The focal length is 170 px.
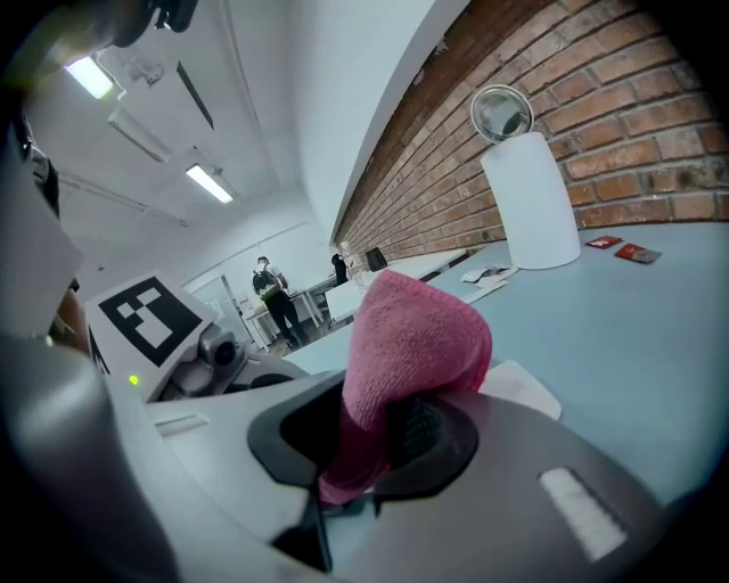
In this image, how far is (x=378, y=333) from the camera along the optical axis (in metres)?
0.09

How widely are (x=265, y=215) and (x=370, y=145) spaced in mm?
3677

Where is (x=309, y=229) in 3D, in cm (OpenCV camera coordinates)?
(-132.1, -131.2, 365.9)

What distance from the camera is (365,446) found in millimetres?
75

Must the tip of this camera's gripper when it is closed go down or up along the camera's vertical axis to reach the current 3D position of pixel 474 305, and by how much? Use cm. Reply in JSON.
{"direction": "up", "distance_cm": 2.6}

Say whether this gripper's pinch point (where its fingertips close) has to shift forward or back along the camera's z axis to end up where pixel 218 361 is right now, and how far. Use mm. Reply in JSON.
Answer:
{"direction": "back", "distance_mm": 19}

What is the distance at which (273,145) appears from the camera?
2116 millimetres

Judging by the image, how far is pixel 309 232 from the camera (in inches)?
144.16

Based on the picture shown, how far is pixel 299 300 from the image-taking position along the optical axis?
345.6cm

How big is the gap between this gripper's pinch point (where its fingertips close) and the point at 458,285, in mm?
301

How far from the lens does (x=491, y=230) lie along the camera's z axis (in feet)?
1.67

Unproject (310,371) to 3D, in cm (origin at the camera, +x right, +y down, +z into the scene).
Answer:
(-9.3, 13.6, 25.4)

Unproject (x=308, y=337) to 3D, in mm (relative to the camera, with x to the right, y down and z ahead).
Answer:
(-1030, 862, 2817)

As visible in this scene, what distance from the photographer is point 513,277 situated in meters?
0.25

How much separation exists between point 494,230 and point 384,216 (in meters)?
0.82

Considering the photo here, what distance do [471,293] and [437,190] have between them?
22.81 inches

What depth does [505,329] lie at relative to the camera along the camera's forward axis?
15.5 centimetres

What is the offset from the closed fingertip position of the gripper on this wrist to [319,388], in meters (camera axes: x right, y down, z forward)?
(-0.016, -0.005, -0.033)

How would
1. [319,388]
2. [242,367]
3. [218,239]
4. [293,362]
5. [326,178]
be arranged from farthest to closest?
[218,239] > [326,178] > [293,362] > [242,367] > [319,388]

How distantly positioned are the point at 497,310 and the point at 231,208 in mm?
4945

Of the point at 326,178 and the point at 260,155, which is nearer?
the point at 326,178

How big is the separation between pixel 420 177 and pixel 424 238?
1.043 ft

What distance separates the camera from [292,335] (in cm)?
270.8

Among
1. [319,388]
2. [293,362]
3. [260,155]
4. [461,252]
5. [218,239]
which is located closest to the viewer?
[319,388]

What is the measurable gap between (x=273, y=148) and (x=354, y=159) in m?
2.53

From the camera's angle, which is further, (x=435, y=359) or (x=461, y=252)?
(x=461, y=252)

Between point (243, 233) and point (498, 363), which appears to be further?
point (243, 233)
